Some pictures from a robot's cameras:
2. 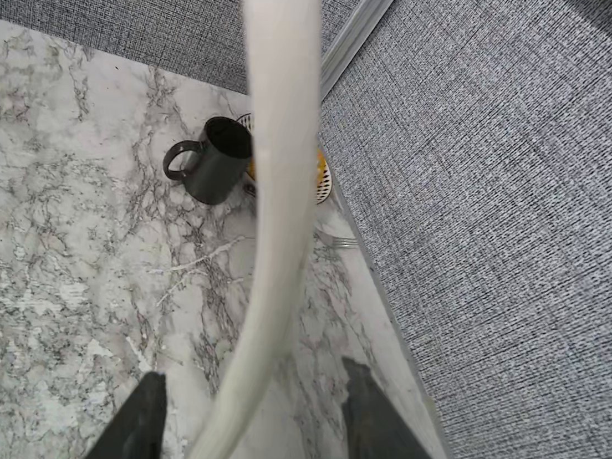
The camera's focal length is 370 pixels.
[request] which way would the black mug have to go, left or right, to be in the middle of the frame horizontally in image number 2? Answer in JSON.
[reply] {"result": "right"}
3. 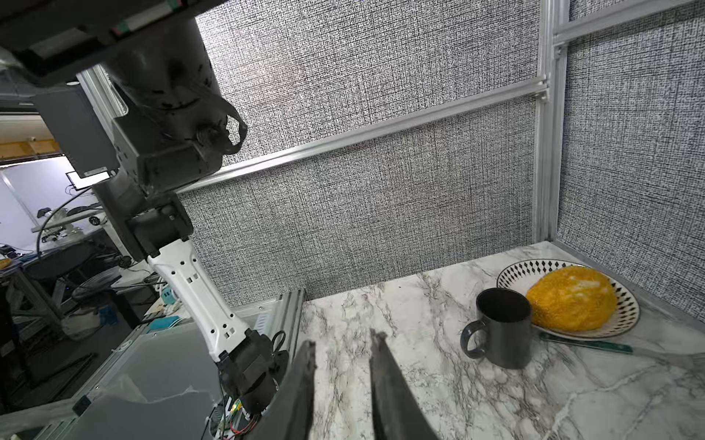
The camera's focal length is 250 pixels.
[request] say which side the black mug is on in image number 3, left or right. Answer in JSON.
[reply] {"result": "right"}
